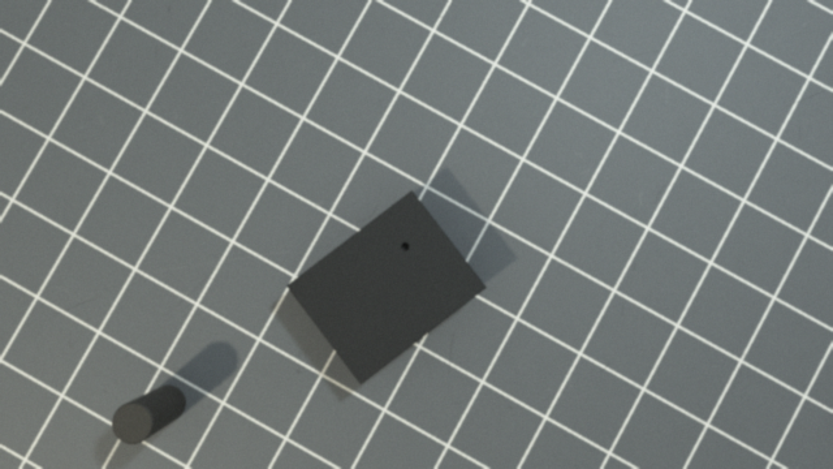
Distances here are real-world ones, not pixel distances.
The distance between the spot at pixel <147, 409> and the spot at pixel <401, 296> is 12.5 centimeters.
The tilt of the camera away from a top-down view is 3 degrees.
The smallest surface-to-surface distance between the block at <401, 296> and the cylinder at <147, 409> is 7.9 centimeters.
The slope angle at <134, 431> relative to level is 0 degrees.
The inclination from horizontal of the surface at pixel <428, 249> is 0 degrees.
